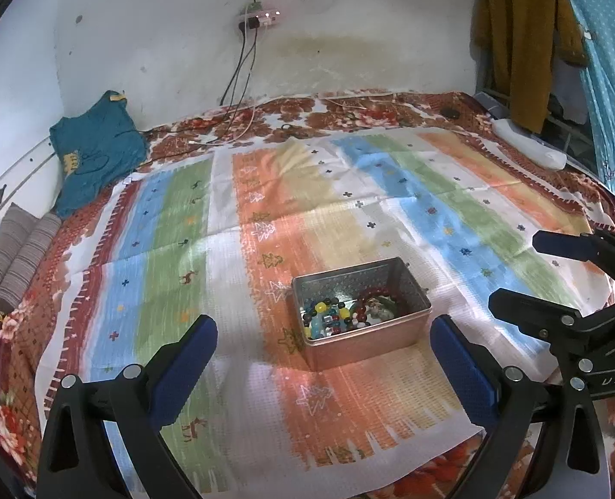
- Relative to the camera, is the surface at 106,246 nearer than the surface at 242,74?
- Yep
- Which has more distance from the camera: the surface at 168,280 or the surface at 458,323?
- The surface at 168,280
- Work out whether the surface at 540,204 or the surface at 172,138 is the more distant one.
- The surface at 172,138
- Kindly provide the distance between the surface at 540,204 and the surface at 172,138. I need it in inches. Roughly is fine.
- 49 inches
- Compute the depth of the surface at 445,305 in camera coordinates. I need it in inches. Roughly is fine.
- 12 inches
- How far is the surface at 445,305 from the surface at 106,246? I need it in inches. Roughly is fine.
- 25 inches
